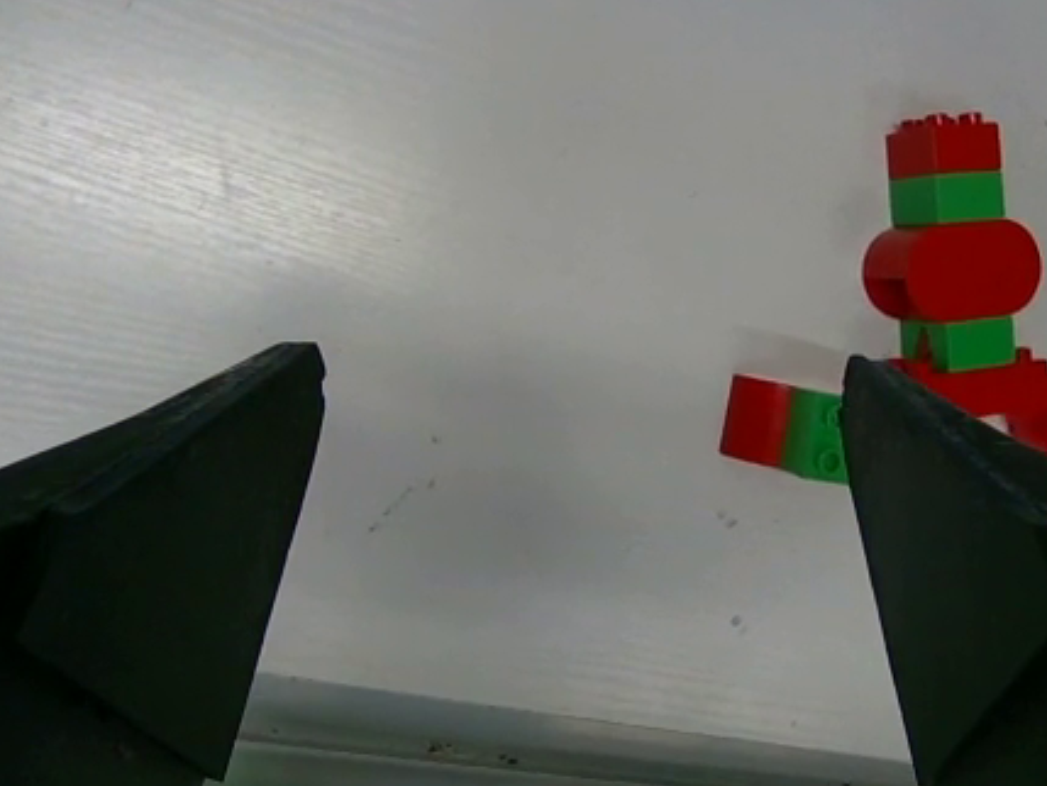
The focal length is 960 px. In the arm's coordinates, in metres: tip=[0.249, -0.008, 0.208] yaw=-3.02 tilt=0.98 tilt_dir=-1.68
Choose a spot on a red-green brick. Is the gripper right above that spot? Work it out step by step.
Red-green brick: at (787, 425)
Going straight down, the gripper lands at: (418, 341)
Gap right in the image ≈ 0.131 m
Gap up in the image ≈ -0.031 m
Image right, in the arm's axes = (cos(yaw), sin(yaw)) = (cos(-3.02), sin(-3.02)) = (-0.993, -0.121)
Image up, in the arm's axes = (-sin(yaw), cos(yaw)) = (0.121, -0.993)
Move = gap right × image right + gap up × image up = 0.131 × (-0.993, -0.121) + (-0.031) × (0.121, -0.993) = (-0.134, 0.015) m
New position = tip + move = (0.249, -0.008) + (-0.134, 0.015) = (0.115, 0.007) m
Length of the move = √((-0.134)² + 0.015²) = 0.135 m
Lined up (within 0.02 m)? 0.135 ≥ 0.02, so no
